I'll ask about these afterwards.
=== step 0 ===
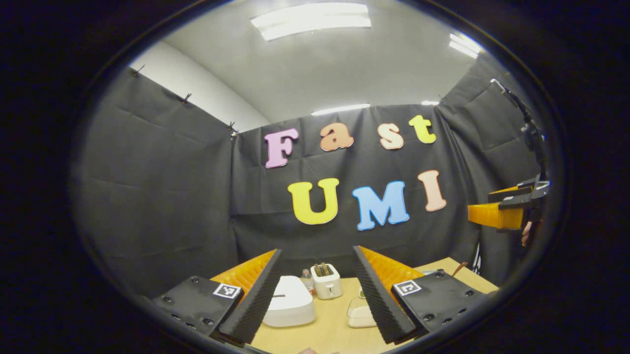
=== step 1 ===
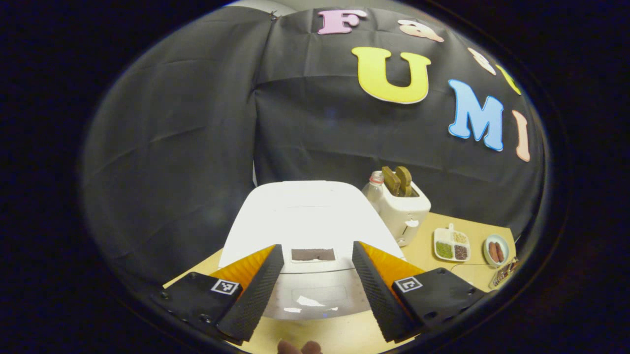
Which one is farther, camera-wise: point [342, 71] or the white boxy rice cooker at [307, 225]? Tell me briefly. The more distant is point [342, 71].
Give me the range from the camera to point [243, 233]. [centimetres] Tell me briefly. Looks like 20 centimeters.
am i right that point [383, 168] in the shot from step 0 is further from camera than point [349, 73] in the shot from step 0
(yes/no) No.
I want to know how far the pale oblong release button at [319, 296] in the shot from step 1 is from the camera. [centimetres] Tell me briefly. I'd estimate 12 centimeters.
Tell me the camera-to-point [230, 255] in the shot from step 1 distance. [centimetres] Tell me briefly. It's roughly 15 centimeters from the lens.
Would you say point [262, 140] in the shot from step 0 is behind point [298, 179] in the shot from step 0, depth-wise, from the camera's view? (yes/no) Yes.
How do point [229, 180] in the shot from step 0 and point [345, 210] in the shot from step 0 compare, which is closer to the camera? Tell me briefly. Looks like point [345, 210] in the shot from step 0.
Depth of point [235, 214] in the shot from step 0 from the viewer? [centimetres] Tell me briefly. Depth: 123 centimeters.
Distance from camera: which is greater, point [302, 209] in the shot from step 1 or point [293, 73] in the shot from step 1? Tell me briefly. It's point [293, 73] in the shot from step 1.
